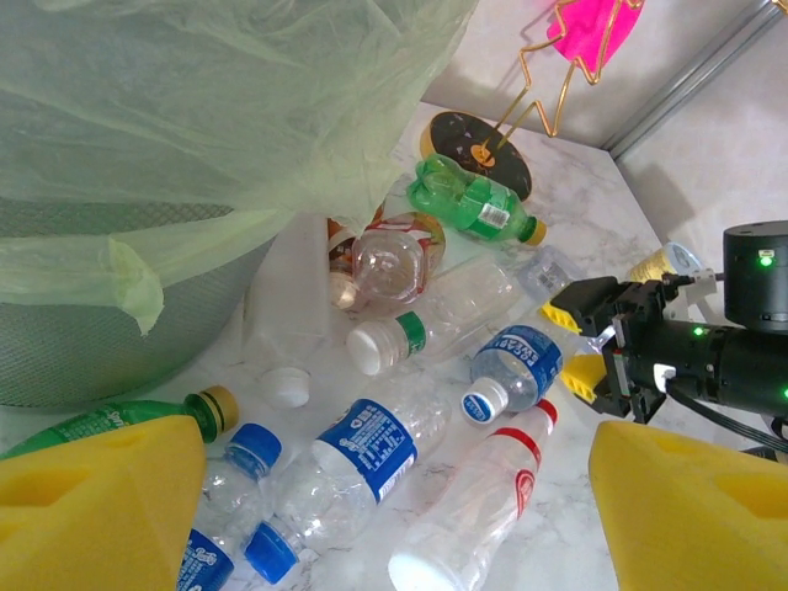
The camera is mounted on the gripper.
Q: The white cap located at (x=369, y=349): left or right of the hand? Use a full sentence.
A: To bring the tool in line with the white cap located at (x=369, y=349), nudge it left.
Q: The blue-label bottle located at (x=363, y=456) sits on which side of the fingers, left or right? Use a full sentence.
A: With the gripper as reference, the blue-label bottle located at (x=363, y=456) sits to the left.
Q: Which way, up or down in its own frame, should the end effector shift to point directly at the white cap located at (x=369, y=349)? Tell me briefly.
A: It's down.
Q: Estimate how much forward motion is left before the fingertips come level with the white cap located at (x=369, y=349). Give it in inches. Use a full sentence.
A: Counting only the direction the gripper points, the white cap located at (x=369, y=349) is ahead of the jaw tips by 8.6 in.
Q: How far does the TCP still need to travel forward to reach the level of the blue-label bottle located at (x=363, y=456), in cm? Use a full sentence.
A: Measured along the approach axis, the fingertips are short of the blue-label bottle located at (x=363, y=456) by 13.5 cm.
